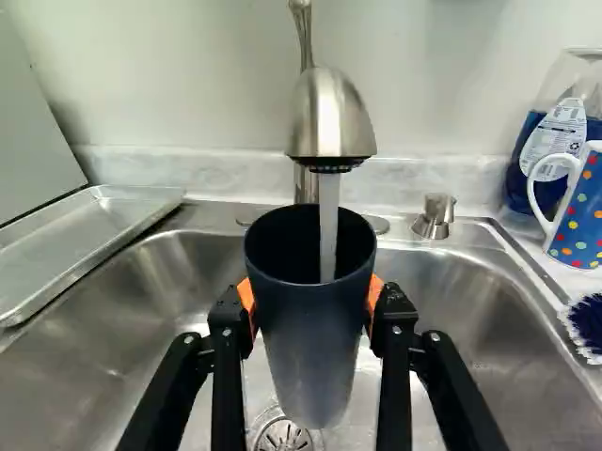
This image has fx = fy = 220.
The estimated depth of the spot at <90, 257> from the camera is 10.9 in.
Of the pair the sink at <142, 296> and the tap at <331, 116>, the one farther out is the sink.
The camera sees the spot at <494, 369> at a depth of 11.0 in.
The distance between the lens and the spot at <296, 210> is 5.8 in.
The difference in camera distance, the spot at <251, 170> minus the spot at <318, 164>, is 12.7 in.
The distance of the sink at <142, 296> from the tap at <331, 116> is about 15.7 in.
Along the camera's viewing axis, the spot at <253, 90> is 15.1 in out.
